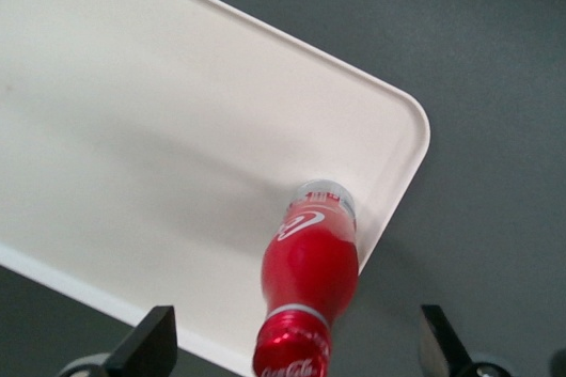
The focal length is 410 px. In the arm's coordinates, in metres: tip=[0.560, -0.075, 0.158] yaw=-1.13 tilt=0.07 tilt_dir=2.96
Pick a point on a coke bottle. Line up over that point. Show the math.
Coke bottle: at (310, 267)
Where the gripper would land: (295, 301)
Error right in the picture ≈ 0.004 m
Error up in the picture ≈ 0.002 m
Picture right, in the arm's axes = (cos(yaw), sin(yaw)) = (cos(-1.13), sin(-1.13)) = (0.427, -0.904)
Picture up, in the arm's axes = (-sin(yaw), cos(yaw)) = (0.904, 0.427)
Move = error right × picture right + error up × picture up = 0.004 × (0.427, -0.904) + 0.002 × (0.904, 0.427) = (0.004, -0.003) m
Goal = tip + move = (0.560, -0.075) + (0.004, -0.003) = (0.564, -0.078) m
Length of the move = √(0.004² + (-0.003)²) = 0.005 m
Lined up to begin with (within 0.02 m)? 0.005 < 0.02, so yes
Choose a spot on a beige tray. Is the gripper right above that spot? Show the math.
Beige tray: at (123, 151)
Where the gripper would land: (295, 301)
Error right in the picture ≈ -0.147 m
Error up in the picture ≈ 0.042 m
Picture right, in the arm's axes = (cos(yaw), sin(yaw)) = (cos(-1.13), sin(-1.13)) = (0.427, -0.904)
Picture up, in the arm's axes = (-sin(yaw), cos(yaw)) = (0.904, 0.427)
Move = error right × picture right + error up × picture up = -0.147 × (0.427, -0.904) + 0.042 × (0.904, 0.427) = (-0.025, 0.151) m
Goal = tip + move = (0.560, -0.075) + (-0.025, 0.151) = (0.535, 0.076) m
Length of the move = √((-0.025)² + 0.151²) = 0.153 m
Lined up (within 0.02 m)? 0.153 ≥ 0.02, so no
